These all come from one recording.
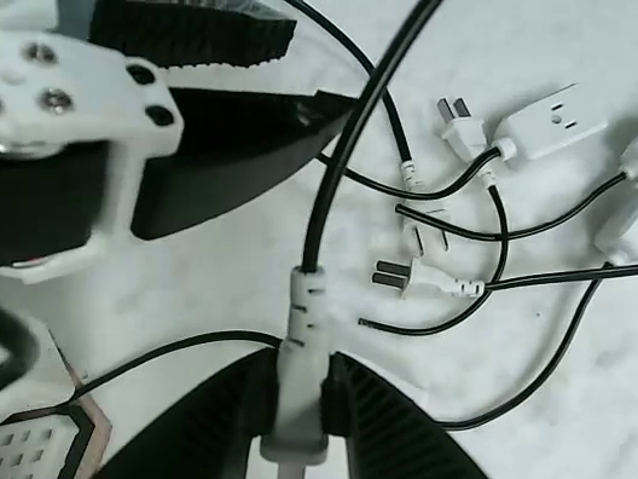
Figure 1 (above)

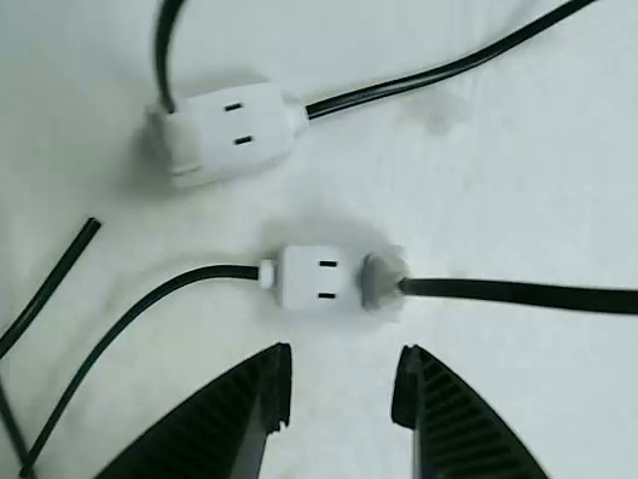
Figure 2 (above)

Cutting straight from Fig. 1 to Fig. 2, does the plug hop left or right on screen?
left
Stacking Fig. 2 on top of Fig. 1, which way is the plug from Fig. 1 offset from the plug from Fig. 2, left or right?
right
